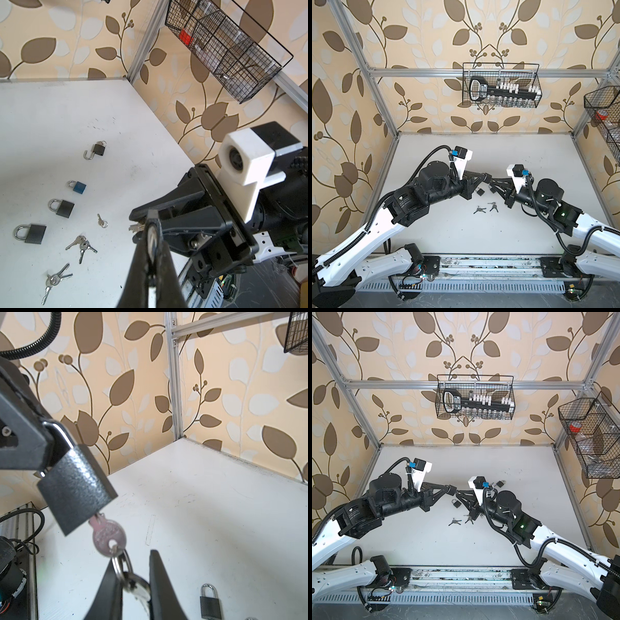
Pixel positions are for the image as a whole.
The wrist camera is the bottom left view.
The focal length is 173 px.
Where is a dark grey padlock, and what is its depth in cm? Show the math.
Location: (76, 485)
Edge pixels: (38, 488), (92, 455)
Apparent size = sqrt((92 - 38)**2 + (488 - 455)**2) = 63 px
Real size ~ 3.0 cm
Distance = focal length * real size / apparent size = 173 * 3.0 / 63 = 8.2 cm
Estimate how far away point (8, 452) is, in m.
0.081
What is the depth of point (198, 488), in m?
0.550
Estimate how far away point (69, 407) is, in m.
0.620
